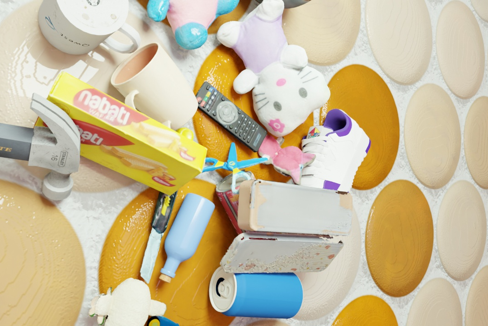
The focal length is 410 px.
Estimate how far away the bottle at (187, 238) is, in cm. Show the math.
Edge pixels: (201, 196), (164, 281)
Physical span across the line of sight ≈ 13.7 cm
Apparent span = √((201 − 164)² + (281 − 196)²) = 93 px
Depth = focal length × physical span / apparent span = 410 × 13.7 / 93 = 60.4 cm
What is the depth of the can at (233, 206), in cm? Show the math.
Edge pixels: (251, 171), (237, 234)
Physical span across the line of sight ≈ 10.4 cm
Apparent span = √((251 − 237)² + (234 − 171)²) = 65 px
Depth = focal length × physical span / apparent span = 410 × 10.4 / 65 = 65.6 cm
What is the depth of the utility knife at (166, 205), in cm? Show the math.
Edge pixels: (186, 128), (144, 280)
Physical span across the line of sight ≈ 23.2 cm
Apparent span = √((186 − 144)² + (280 − 128)²) = 158 px
Depth = focal length × physical span / apparent span = 410 × 23.2 / 158 = 60.2 cm
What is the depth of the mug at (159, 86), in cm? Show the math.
Edge pixels: (130, 55), (183, 126)
Physical span across the line of sight ≈ 12.1 cm
Apparent span = √((183 − 130)² + (126 − 55)²) = 89 px
Depth = focal length × physical span / apparent span = 410 × 12.1 / 89 = 55.7 cm
